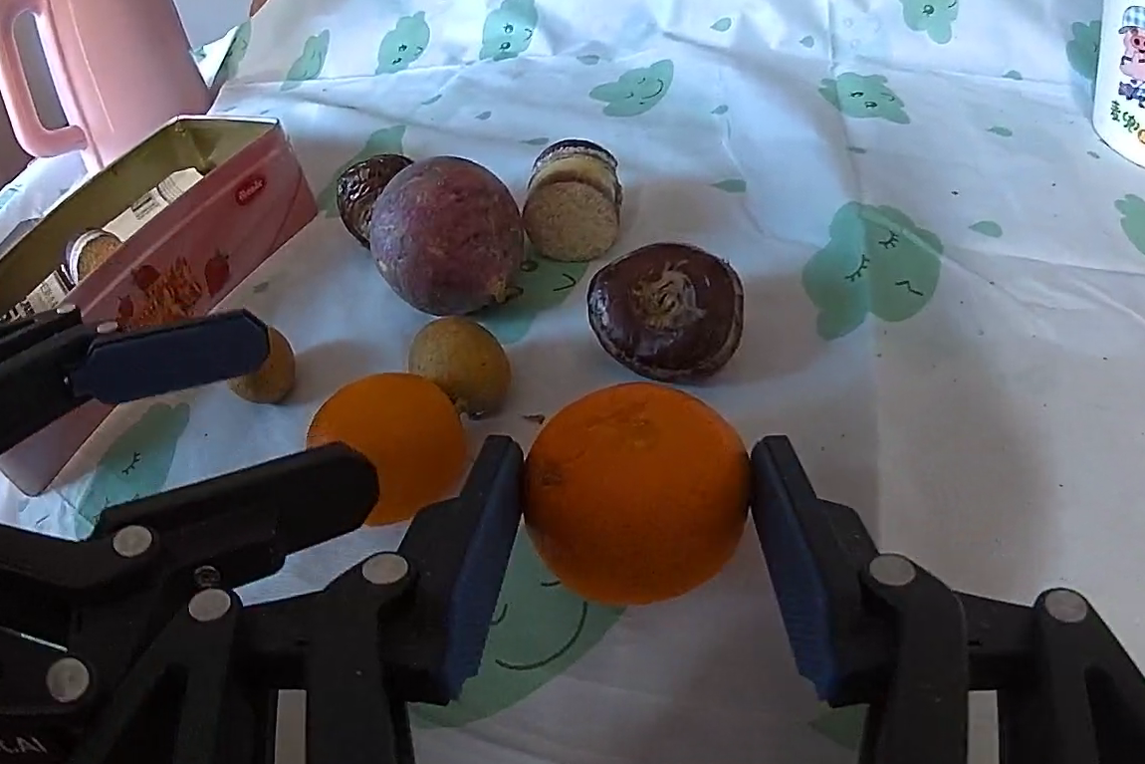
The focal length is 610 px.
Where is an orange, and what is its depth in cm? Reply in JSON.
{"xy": [636, 492], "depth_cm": 10.4}
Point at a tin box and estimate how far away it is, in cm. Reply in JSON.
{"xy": [158, 253], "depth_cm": 18.9}
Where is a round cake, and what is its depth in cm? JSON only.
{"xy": [573, 200], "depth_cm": 19.7}
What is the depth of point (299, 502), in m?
0.09
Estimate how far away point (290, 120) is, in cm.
33.8
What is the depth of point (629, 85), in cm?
32.9
